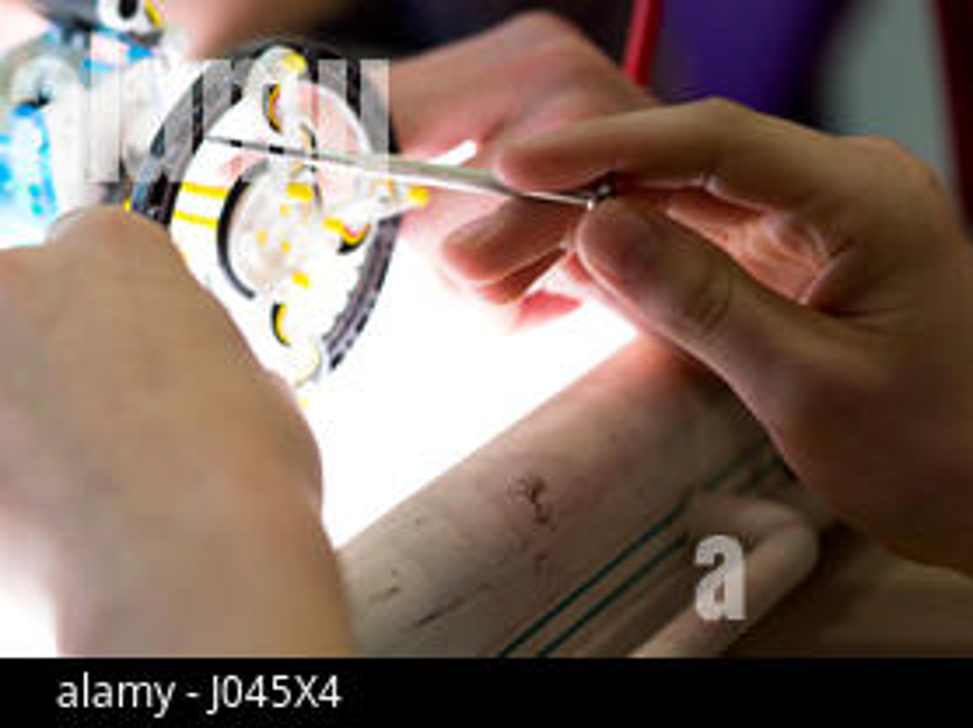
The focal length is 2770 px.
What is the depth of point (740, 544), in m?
0.55
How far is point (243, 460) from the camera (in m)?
0.48
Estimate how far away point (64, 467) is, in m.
0.48
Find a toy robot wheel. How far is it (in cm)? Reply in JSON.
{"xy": [274, 201], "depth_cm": 55.6}
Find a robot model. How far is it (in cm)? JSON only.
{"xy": [64, 131], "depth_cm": 55.5}
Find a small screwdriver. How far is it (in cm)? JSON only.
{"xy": [421, 173], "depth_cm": 53.4}
